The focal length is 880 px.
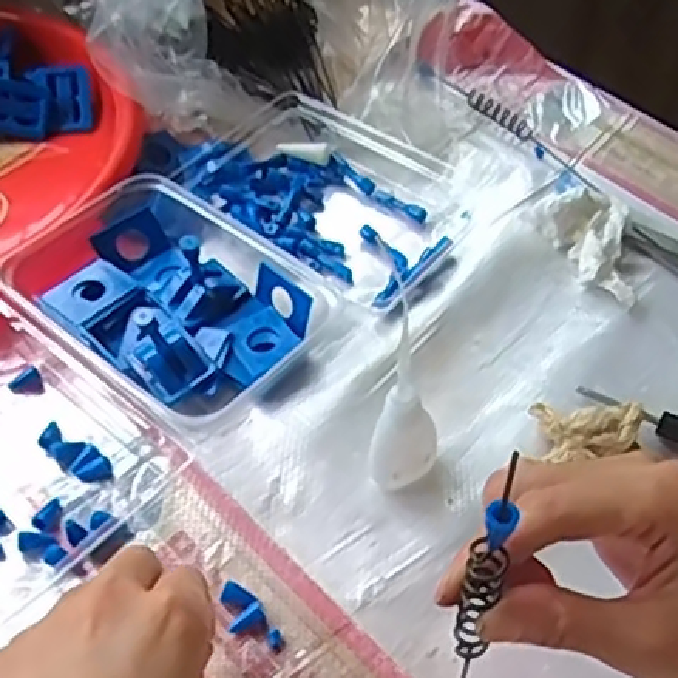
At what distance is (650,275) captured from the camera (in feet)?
1.668

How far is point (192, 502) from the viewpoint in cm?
43.5

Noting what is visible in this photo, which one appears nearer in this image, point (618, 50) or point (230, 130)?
point (230, 130)

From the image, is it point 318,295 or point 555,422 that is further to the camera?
point 318,295

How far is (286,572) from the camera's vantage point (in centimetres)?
40.5

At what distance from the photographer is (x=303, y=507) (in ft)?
1.407

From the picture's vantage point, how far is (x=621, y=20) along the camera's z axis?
164.2 cm

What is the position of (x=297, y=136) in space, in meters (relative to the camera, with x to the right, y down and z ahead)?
(-0.026, -0.134, 0.591)

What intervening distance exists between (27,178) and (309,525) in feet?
1.052

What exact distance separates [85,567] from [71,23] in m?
0.401

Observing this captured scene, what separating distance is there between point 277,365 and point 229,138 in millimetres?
200

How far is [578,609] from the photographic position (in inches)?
10.55

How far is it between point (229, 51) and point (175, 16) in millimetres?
53

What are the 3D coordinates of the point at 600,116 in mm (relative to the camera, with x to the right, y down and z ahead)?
(187, -159, 615)

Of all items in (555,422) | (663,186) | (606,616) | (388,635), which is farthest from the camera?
(663,186)

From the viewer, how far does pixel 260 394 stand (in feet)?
1.552

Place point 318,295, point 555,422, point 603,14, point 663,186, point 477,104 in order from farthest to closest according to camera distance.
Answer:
point 603,14 → point 477,104 → point 663,186 → point 318,295 → point 555,422

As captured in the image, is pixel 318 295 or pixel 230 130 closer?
pixel 318 295

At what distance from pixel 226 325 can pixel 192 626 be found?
222 millimetres

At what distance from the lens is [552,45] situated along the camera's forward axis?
1.740 m

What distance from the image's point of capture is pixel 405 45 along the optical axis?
23.73 inches

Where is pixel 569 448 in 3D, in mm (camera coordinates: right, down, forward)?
(111, 53, 416)

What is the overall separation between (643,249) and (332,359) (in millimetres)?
202
